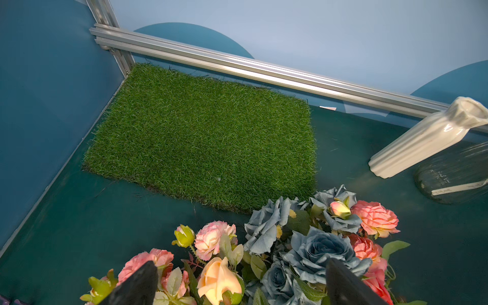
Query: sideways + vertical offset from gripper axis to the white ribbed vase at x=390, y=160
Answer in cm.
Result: 31.5 cm right / 6.4 cm down
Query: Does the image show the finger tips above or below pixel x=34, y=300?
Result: above
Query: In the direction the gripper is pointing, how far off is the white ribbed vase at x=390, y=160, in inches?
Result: 10.3 in
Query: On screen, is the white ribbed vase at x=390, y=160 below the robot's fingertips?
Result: no
